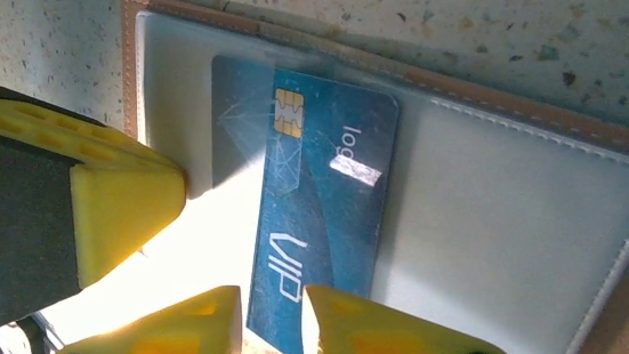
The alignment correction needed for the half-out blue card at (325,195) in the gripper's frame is 0.5 in right and 0.5 in up.
